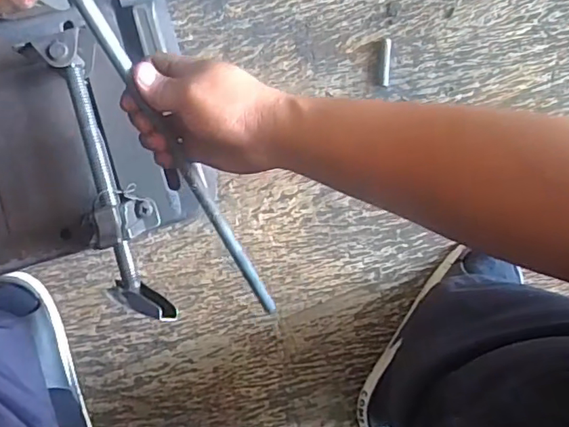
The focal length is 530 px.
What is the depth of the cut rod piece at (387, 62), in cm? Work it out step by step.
Endpoints: (387, 37), (386, 87)
True size ≈ 6.1 cm
Apparent size = sqrt((387 - 386)^2 + (87 - 37)^2) = 50 px
Depth = focal length * true size / apparent size = 530 * 6.1 / 50 = 64.7 cm
